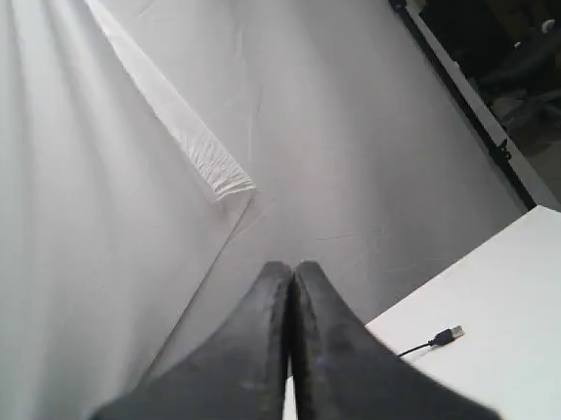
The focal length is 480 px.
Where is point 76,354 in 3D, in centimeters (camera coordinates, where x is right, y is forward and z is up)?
(-45.2, 109.9, -31.9)

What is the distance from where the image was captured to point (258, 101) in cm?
107.0

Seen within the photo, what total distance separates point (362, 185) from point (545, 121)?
8.157 feet

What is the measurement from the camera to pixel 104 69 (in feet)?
3.318

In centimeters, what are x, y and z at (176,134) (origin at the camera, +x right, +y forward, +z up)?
(-22.7, 104.5, 16.5)

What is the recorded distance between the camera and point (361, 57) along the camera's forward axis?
3.524 ft

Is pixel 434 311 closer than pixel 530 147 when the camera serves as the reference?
Yes

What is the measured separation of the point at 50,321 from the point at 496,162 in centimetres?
107.5

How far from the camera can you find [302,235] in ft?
3.688

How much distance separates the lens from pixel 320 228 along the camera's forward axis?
1124mm

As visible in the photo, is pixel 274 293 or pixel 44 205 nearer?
pixel 274 293

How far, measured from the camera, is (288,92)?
1073 millimetres

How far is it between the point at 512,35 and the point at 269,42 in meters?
2.793

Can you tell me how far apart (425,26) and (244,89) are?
427 mm

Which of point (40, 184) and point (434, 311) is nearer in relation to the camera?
point (434, 311)

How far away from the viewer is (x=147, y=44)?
1025 millimetres

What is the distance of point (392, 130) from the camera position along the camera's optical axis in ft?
3.617
